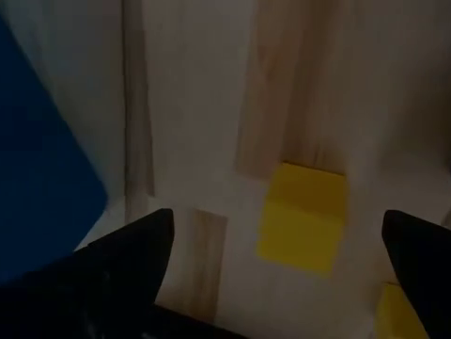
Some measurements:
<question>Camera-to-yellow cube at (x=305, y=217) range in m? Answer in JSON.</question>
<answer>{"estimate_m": 0.106}</answer>
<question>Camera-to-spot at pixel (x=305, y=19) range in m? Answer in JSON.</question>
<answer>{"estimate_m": 0.101}</answer>
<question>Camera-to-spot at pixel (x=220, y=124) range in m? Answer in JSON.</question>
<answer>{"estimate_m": 0.132}</answer>
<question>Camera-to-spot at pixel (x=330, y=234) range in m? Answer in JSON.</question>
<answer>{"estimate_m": 0.105}</answer>
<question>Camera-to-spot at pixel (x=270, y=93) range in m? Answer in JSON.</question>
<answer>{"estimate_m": 0.118}</answer>
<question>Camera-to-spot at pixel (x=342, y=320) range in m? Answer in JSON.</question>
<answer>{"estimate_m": 0.166}</answer>
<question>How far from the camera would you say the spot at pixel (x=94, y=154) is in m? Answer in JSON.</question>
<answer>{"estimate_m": 0.167}</answer>
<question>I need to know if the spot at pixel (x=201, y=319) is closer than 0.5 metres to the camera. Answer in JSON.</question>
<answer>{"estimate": true}</answer>
